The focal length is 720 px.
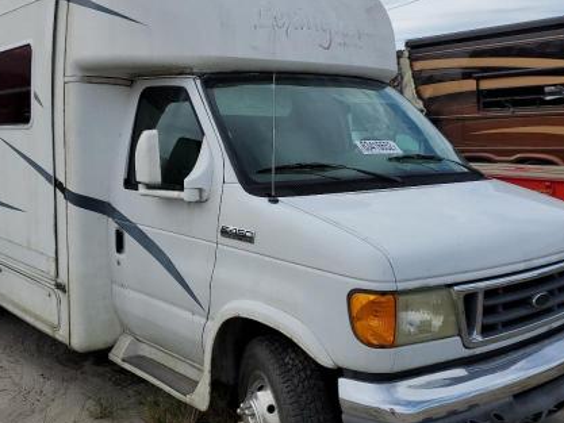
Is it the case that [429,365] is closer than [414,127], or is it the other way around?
[429,365]

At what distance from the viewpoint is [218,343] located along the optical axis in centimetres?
379

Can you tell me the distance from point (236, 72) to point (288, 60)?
1.11 ft

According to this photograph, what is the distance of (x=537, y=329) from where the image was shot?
11.3ft

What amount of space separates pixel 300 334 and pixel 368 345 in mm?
334

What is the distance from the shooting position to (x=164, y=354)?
429 centimetres

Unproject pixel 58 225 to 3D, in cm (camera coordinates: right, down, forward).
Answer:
(-145, 9, 458)

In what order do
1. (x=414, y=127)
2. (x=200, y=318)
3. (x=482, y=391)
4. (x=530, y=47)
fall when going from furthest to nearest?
(x=530, y=47)
(x=414, y=127)
(x=200, y=318)
(x=482, y=391)

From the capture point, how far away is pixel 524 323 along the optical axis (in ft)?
11.1

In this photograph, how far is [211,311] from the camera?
371 cm

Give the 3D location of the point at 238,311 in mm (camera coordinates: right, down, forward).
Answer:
(-210, 483, 3471)

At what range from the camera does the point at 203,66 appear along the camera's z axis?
13.2 feet

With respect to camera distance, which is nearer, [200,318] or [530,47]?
[200,318]

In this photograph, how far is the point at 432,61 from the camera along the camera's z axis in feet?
35.3

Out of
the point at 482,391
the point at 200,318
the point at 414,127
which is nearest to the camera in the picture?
the point at 482,391

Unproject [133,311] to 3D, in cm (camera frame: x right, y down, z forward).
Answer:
(-91, 61, 437)

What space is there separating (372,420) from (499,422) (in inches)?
21.6

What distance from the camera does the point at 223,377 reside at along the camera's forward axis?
151 inches

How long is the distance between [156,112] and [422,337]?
2.11 m

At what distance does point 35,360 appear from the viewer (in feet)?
18.6

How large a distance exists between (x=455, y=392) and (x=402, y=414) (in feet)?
0.86

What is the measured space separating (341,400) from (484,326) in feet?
2.35

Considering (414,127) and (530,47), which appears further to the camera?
(530,47)
